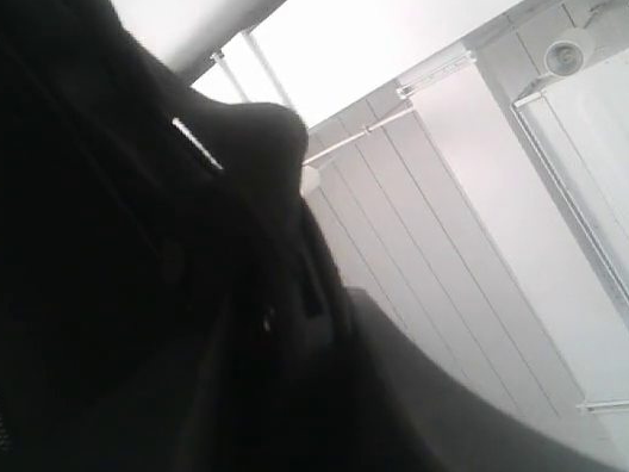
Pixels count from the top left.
Of the surface at (356, 73) and the surface at (368, 209), the one farther from the camera is the surface at (368, 209).
Of the surface at (405, 48) and the surface at (469, 274), the one with the larger depth is the surface at (469, 274).
The surface at (610, 180) lies at roughly 2.45 m from the camera.
Seen from the camera, the surface at (496, 190) lies at a depth of 2.98 m.
Relative to the camera, the surface at (304, 105) sits at a depth of 3.46 m.
